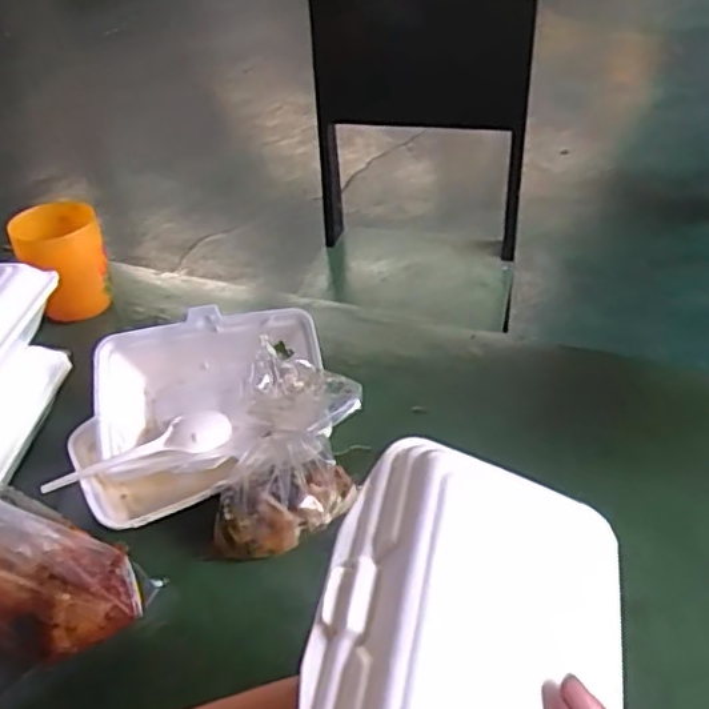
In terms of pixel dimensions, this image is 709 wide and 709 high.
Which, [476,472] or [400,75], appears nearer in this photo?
[476,472]

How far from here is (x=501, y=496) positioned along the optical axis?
1.109 feet

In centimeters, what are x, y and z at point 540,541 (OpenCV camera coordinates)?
(8.3, 8.3, 33.5)

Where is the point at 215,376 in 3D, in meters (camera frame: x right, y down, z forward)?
(-0.116, 0.018, 0.626)

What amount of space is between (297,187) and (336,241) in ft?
3.67

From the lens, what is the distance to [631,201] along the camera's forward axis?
6.652ft

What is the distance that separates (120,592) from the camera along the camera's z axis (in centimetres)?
47.7

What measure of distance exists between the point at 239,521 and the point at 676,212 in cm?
178.7

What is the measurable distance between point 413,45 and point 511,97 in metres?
0.16

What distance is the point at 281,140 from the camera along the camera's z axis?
100.87 inches

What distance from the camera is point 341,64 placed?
1115mm

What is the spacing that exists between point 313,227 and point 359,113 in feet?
3.34

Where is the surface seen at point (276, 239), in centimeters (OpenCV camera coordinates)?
(-22.4, -33.1, 216.2)

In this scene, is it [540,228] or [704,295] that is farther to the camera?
[540,228]

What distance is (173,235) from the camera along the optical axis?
219.0cm

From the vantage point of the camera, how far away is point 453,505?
0.32 meters

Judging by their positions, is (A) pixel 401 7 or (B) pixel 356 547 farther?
(A) pixel 401 7

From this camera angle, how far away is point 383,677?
0.27 m

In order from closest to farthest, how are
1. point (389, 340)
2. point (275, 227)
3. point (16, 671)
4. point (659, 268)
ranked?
1. point (16, 671)
2. point (389, 340)
3. point (659, 268)
4. point (275, 227)

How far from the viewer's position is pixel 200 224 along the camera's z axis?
222.1 centimetres

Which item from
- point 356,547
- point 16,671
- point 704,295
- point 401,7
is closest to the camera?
point 356,547

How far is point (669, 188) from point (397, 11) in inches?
47.23

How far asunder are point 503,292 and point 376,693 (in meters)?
0.99
